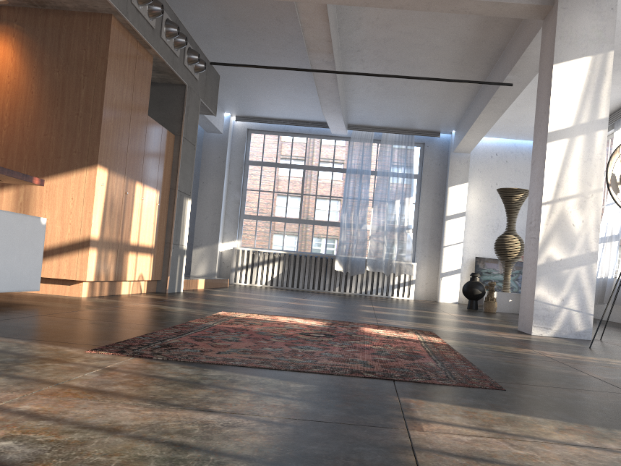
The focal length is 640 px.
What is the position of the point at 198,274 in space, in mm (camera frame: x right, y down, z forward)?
(-2621, 980, 15174)

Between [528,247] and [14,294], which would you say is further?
[528,247]

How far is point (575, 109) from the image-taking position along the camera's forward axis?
247 inches

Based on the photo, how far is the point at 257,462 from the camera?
139 cm

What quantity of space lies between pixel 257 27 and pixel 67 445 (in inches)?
354

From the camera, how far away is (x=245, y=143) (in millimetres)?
15629

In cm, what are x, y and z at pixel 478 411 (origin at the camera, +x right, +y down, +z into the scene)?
(58, 61, 214)

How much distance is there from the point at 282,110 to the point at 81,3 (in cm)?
846

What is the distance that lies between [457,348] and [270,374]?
2035mm

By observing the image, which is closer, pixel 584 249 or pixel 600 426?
pixel 600 426

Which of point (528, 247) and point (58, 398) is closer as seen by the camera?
point (58, 398)

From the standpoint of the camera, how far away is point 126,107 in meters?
6.83

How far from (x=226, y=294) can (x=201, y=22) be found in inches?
159

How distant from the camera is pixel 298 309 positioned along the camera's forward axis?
23.6 feet

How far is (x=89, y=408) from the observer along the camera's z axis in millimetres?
1773

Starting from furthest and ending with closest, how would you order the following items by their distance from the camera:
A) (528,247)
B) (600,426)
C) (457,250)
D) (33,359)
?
(457,250), (528,247), (33,359), (600,426)

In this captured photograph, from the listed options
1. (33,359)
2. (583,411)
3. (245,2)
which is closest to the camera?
(583,411)

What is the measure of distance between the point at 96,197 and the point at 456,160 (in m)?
10.2

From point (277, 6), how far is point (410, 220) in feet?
23.5

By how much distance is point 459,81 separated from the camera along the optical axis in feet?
30.2

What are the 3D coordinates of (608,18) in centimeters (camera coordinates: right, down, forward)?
(296, -213, 630)

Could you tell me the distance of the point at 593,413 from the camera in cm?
225

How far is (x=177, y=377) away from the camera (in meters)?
2.35
